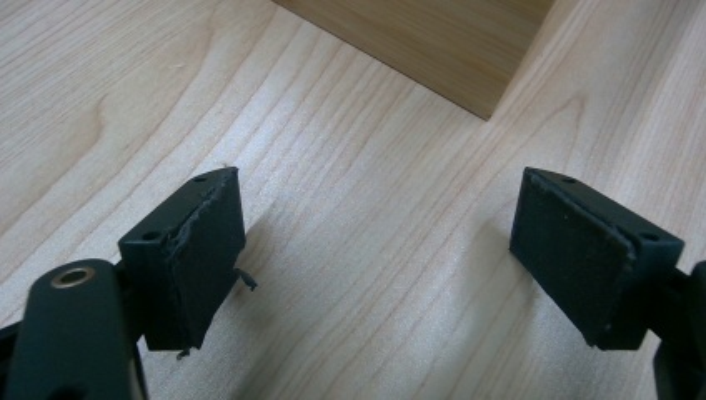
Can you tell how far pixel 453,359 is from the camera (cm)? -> Approximately 8.9 cm.
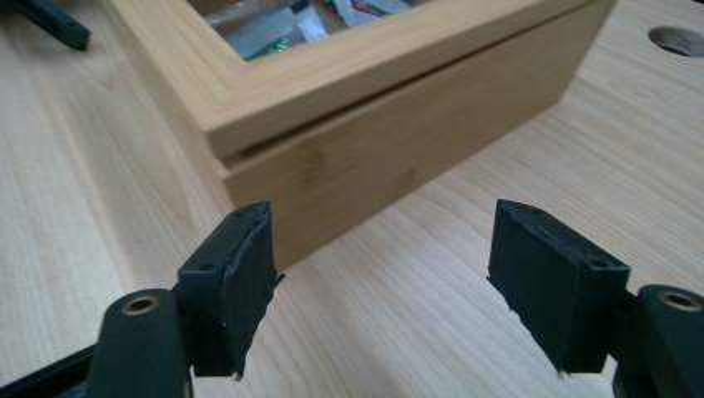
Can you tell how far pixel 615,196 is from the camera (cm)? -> Approximately 19.9 cm.
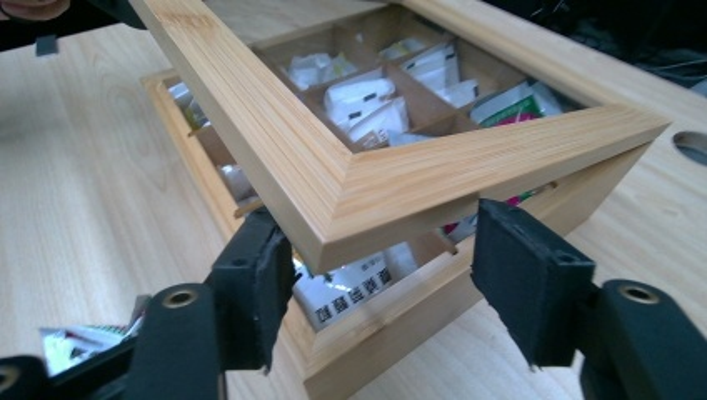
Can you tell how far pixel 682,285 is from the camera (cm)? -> Approximately 22.7 cm.
